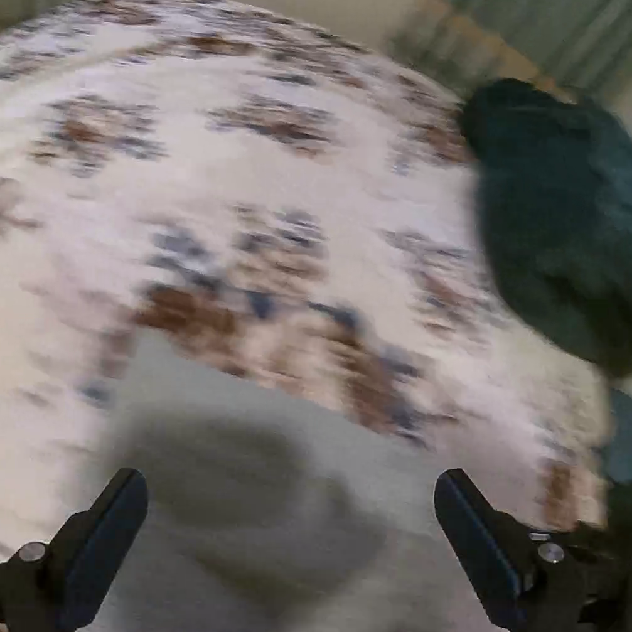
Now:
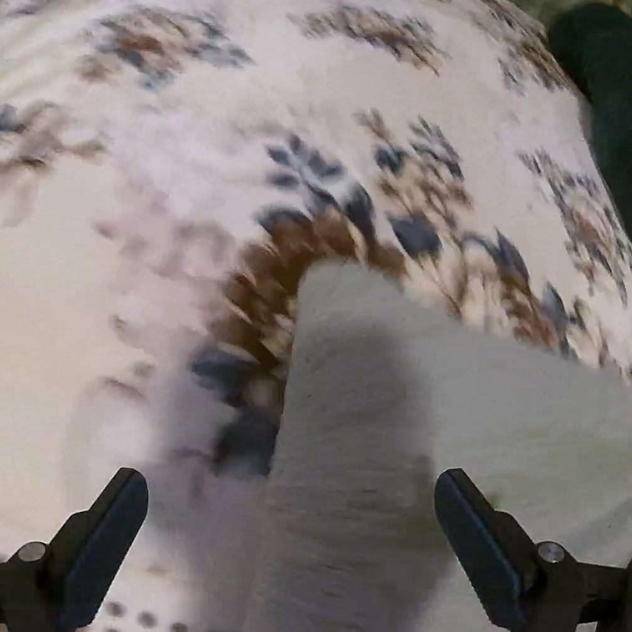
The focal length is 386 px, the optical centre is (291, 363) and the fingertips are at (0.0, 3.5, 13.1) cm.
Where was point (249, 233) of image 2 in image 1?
[132, 300]
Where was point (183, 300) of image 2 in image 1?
[81, 344]
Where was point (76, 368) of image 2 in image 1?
[7, 384]
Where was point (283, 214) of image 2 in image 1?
[159, 287]
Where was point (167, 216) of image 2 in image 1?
[78, 282]
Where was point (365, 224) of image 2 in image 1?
[221, 297]
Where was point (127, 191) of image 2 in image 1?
[52, 259]
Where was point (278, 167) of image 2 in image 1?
[160, 251]
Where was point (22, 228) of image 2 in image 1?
out of view
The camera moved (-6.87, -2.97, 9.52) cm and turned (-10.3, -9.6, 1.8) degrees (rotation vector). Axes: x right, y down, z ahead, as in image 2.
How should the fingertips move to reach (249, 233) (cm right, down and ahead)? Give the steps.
Same point in image 1: (132, 300)
Lens distortion: too large to triangulate
Estimated depth ≈ 26.2 cm
Right of the camera ≈ -3.0 cm
Down from the camera ≈ -9.2 cm
From the fingertips = (right, down, depth) - fingertips = (-3.0, -9.2, 26.2) - (0.0, 3.5, 13.1) = (-3.0, -12.7, 13.1) cm
Between the fingers? no
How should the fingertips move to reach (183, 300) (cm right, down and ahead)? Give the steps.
Same point in image 1: (81, 344)
Lens distortion: too large to triangulate
Estimated depth ≈ 24.1 cm
Right of the camera ≈ -7.0 cm
Down from the camera ≈ -4.1 cm
From the fingertips = (right, down, depth) - fingertips = (-7.0, -4.1, 24.1) - (0.0, 3.5, 13.1) = (-7.0, -7.6, 11.0) cm
Between the fingers? no
